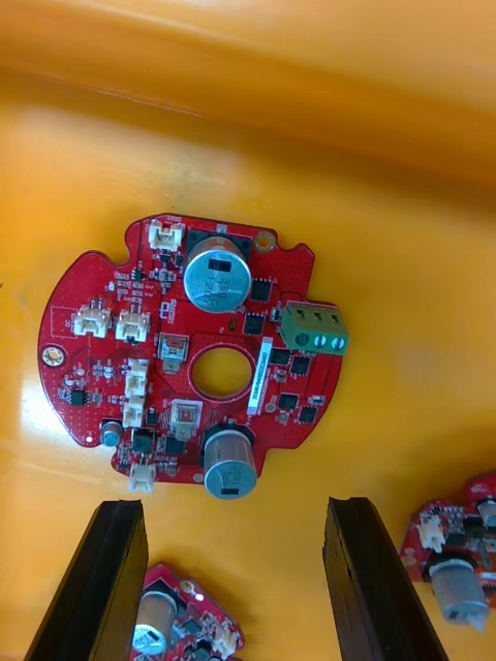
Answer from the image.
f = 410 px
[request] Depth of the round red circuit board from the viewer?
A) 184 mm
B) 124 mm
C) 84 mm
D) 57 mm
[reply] B) 124 mm
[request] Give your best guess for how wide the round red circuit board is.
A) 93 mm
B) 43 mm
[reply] A) 93 mm
